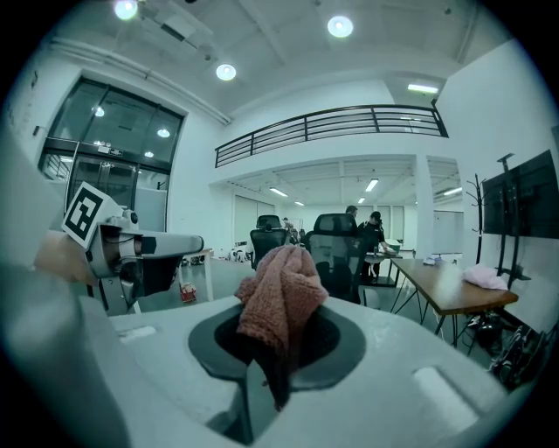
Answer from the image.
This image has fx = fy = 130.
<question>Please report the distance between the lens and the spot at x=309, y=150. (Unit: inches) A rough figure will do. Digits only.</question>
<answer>93</answer>
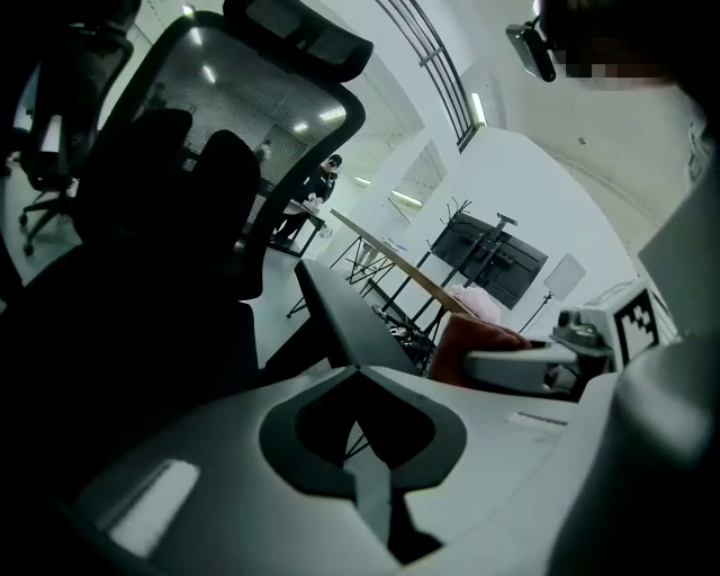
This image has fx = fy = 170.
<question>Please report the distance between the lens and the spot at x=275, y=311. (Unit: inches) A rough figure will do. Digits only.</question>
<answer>41</answer>
